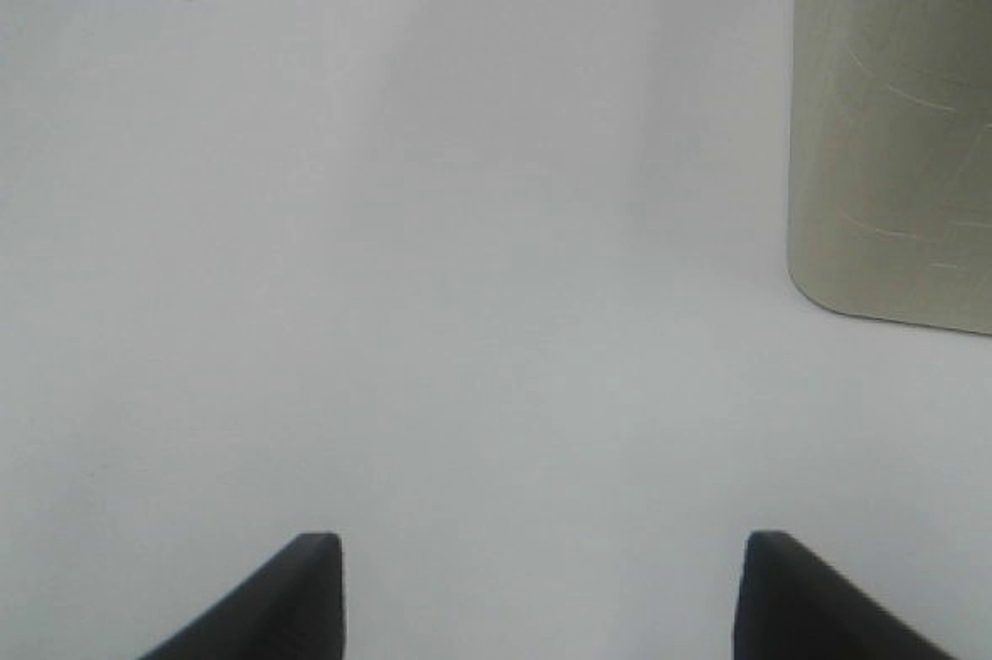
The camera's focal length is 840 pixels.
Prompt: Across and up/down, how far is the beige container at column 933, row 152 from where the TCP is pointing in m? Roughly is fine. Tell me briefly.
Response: Translate 0.15m right and 0.04m up.

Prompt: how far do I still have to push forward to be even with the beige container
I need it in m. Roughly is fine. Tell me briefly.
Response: Roughly 0.23m.

